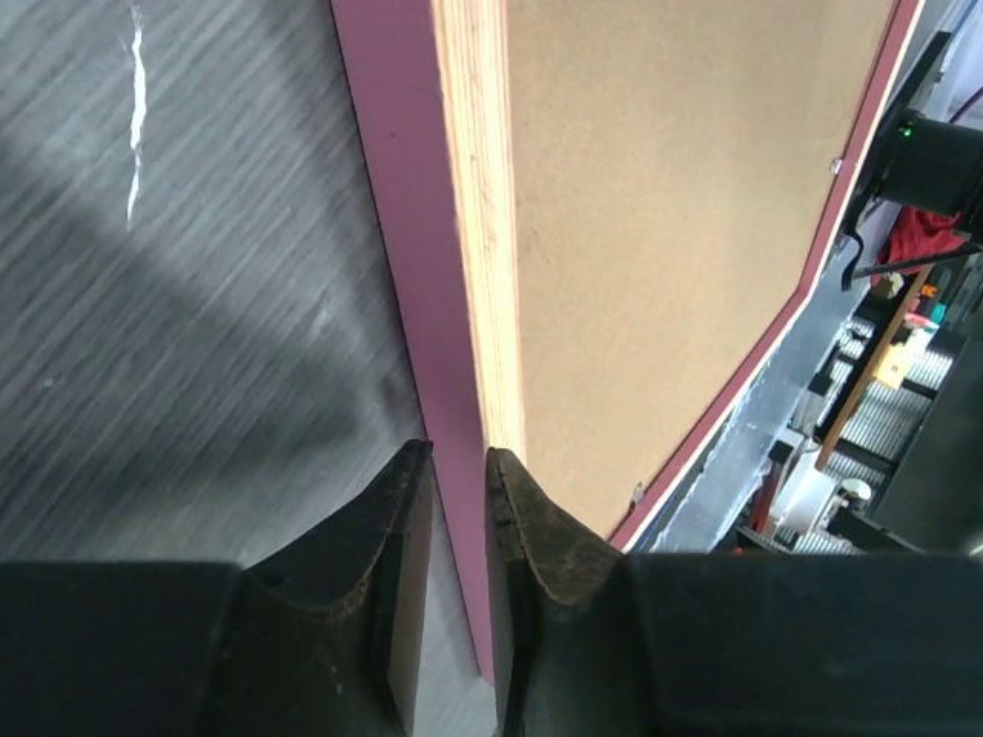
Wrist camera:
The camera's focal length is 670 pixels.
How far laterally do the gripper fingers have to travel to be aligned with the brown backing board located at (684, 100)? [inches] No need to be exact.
right 3
